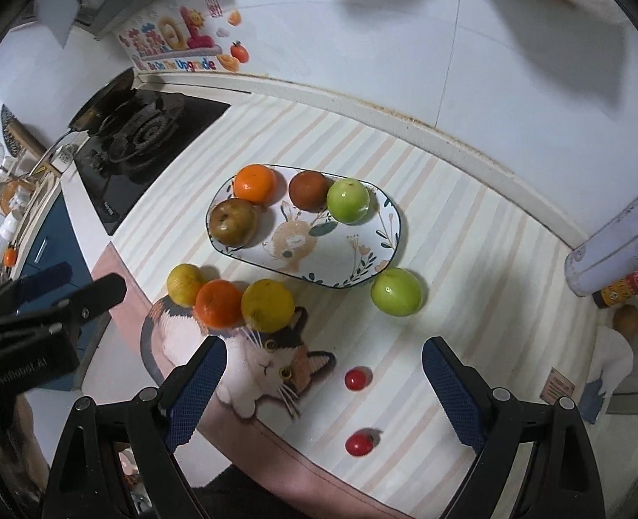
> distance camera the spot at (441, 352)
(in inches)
3.6 inches
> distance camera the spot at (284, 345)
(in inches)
12.2 inches
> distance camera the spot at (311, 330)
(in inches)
12.3 inches
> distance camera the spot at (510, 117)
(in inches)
9.5 inches
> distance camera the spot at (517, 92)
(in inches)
8.0 inches
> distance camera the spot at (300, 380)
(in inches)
11.4 inches
